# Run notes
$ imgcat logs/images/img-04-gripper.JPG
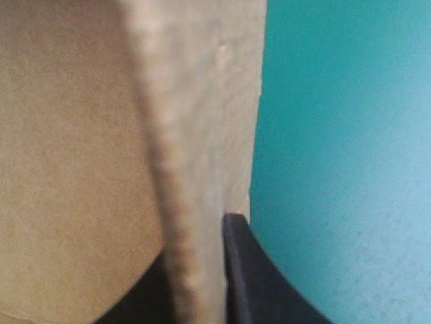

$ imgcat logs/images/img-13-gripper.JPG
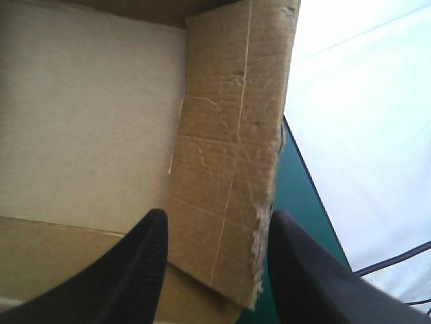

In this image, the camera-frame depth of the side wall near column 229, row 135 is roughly 21.3 cm.
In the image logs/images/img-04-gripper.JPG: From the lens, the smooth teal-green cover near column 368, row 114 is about 34.3 cm away.
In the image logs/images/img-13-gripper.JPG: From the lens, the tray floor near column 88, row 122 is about 28.2 cm away.
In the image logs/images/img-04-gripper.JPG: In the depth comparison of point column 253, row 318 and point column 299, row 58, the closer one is point column 253, row 318.
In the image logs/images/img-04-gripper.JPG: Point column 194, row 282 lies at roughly 8.8 cm from the camera.
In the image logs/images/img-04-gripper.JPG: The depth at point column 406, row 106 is 33.9 cm.
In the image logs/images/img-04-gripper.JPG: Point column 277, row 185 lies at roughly 33.9 cm from the camera.
